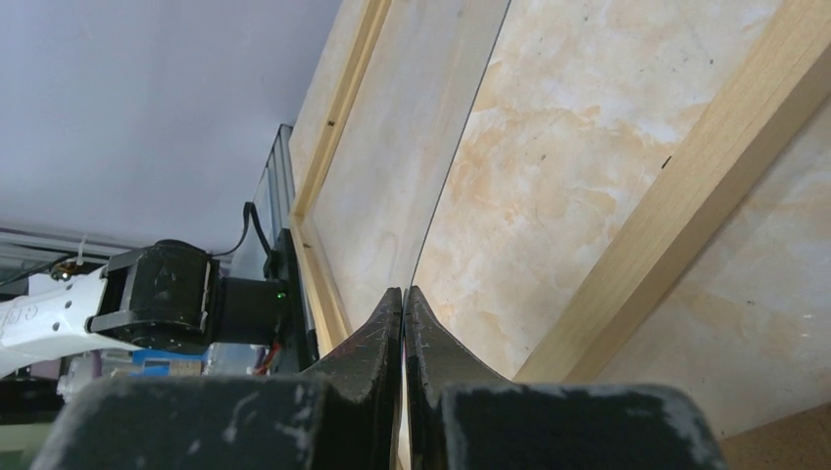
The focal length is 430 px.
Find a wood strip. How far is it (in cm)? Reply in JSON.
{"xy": [771, 95], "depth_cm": 10.0}
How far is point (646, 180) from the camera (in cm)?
13.5
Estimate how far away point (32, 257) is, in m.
0.61
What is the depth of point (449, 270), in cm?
21.7
